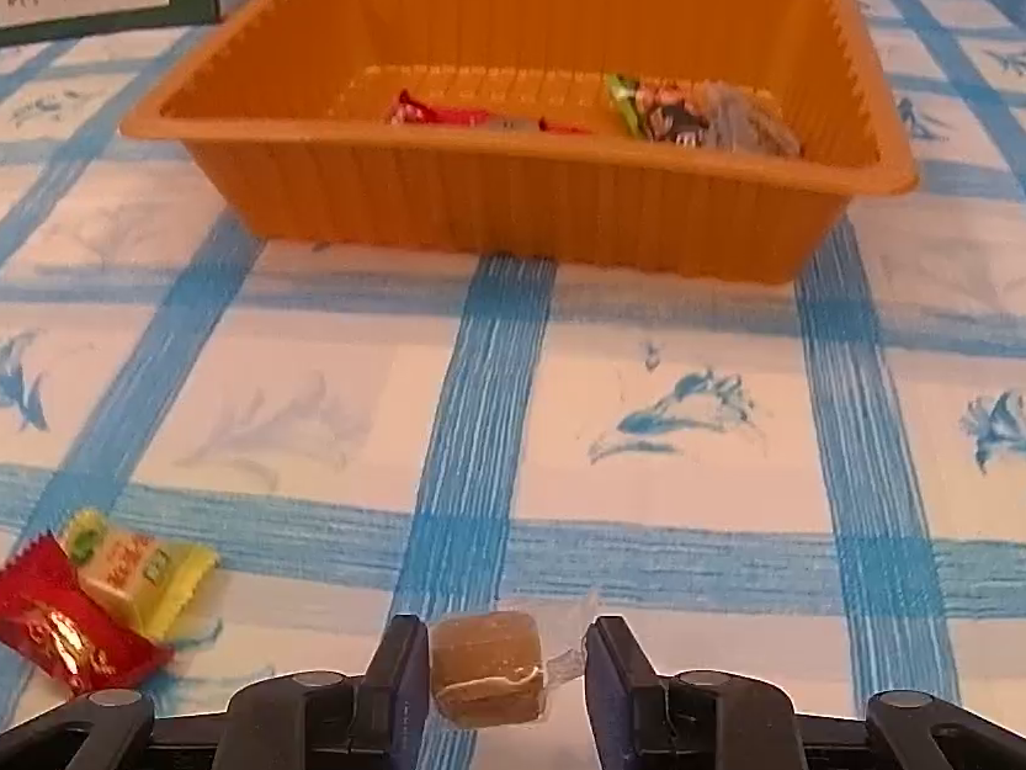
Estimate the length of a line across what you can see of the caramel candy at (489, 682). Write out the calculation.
Real size: about 1.8 cm
Endpoints: (483, 614), (494, 727)
Apparent size = sqrt((494 - 483)^2 + (727 - 614)^2) = 114 px
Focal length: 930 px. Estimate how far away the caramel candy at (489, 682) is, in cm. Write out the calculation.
Distance = focal length * real size / apparent size = 930 * 1.8 / 114 = 14.7 cm
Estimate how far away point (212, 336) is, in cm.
31.5
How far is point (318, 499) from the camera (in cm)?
25.9
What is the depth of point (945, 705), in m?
0.084
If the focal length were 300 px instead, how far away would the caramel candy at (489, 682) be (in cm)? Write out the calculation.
Distance = focal length * real size / apparent size = 300 * 1.8 / 114 = 4.7 cm
